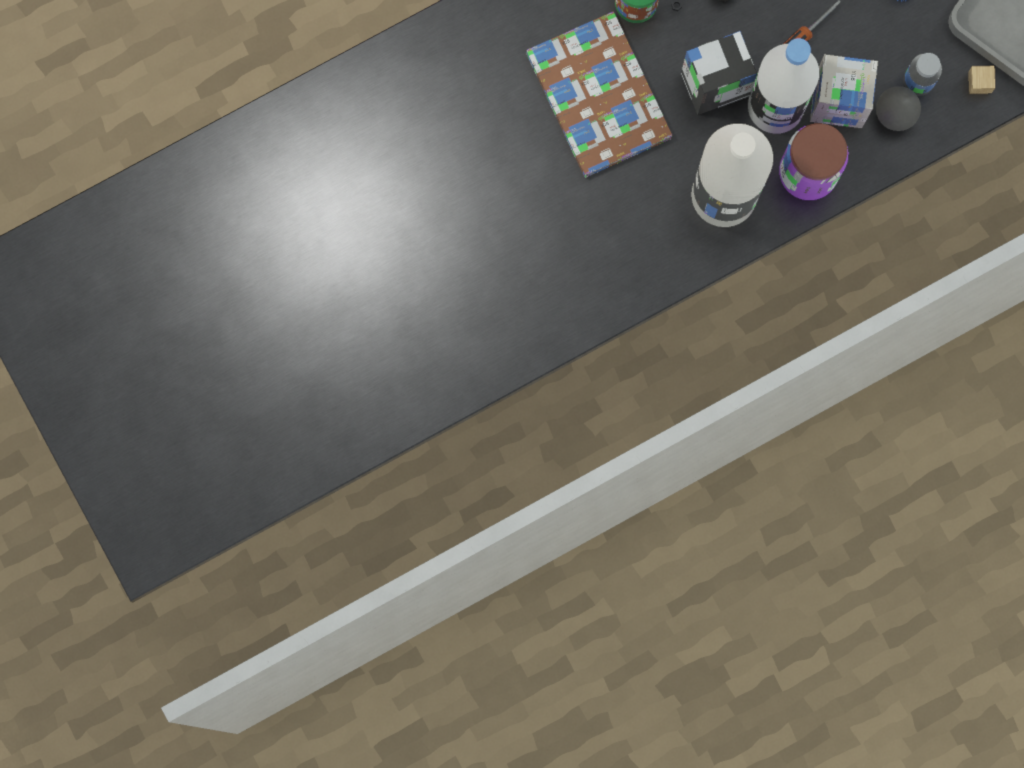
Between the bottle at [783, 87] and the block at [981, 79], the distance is 0.34 meters.
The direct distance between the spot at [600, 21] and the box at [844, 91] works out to 0.35 meters.
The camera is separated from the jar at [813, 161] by 3.76 meters.
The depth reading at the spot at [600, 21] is 3.90 meters.
